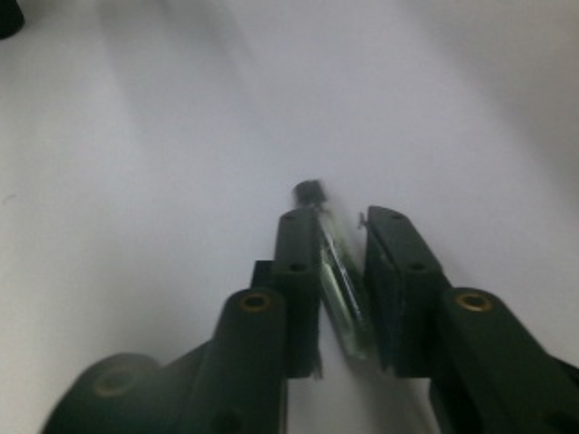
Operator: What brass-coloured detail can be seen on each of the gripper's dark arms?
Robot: A small round ring
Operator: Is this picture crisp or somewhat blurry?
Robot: Somewhat blurry
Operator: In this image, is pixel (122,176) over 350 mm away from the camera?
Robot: nope
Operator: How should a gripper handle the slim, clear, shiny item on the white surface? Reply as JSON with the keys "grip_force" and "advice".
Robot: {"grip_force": "gentle", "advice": "Close the jaws slowly on either side of its clear body and avoid squeezing hard, as it may be fragile."}
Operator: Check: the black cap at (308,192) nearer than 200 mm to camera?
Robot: yep
